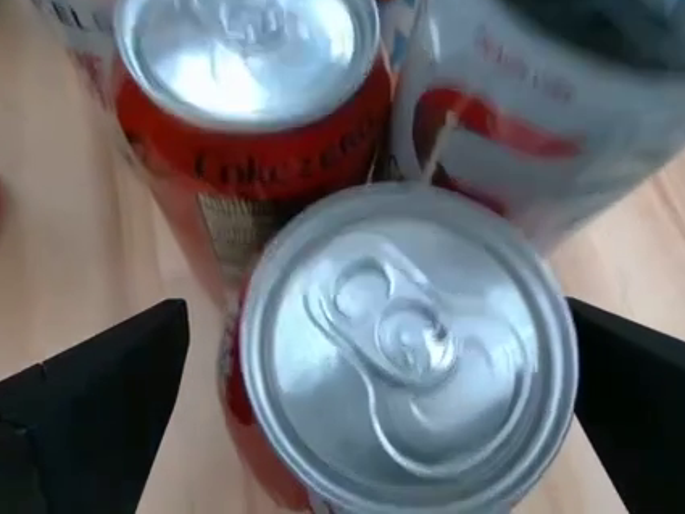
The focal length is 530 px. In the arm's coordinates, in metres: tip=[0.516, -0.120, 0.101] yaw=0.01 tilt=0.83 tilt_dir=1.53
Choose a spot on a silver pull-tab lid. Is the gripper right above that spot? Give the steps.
Silver pull-tab lid: pixel (408, 344)
Where the gripper would land: (375, 317)
Offset right in the image ≈ 0.002 m
Offset up in the image ≈ -0.012 m
Image right, in the arm's axes = (cos(yaw), sin(yaw)) = (cos(0.01), sin(0.01)) = (1.000, 0.010)
Image up, in the arm's axes = (-sin(yaw), cos(yaw)) = (-0.010, 1.000)
Move = offset right × image right + offset up × image up = 0.002 × (1.000, 0.010) + (-0.012) × (-0.010, 1.000) = (0.002, -0.012) m
Goal = tip + move = (0.516, -0.120) + (0.002, -0.012) = (0.518, -0.132) m
Distance to move = √(0.002² + (-0.012)²) = 0.012 m
Lined up (within 0.02 m)? 0.012 < 0.02, so yes
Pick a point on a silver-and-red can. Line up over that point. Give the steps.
Silver-and-red can: pixel (571, 79)
Where the gripper would land: (375, 317)
Offset right in the image ≈ 0.023 m
Offset up in the image ≈ 0.020 m
Image right, in the arm's axes = (cos(yaw), sin(yaw)) = (cos(0.01), sin(0.01)) = (1.000, 0.010)
Image up, in the arm's axes = (-sin(yaw), cos(yaw)) = (-0.010, 1.000)
Move = offset right × image right + offset up × image up = 0.023 × (1.000, 0.010) + 0.020 × (-0.010, 1.000) = (0.023, 0.020) m
Goal = tip + move = (0.516, -0.120) + (0.023, 0.020) = (0.539, -0.100) m
Distance to move = √(0.023² + 0.020²) = 0.030 m
Lined up before the move (within 0.02 m)? 0.030 ≥ 0.02, so no
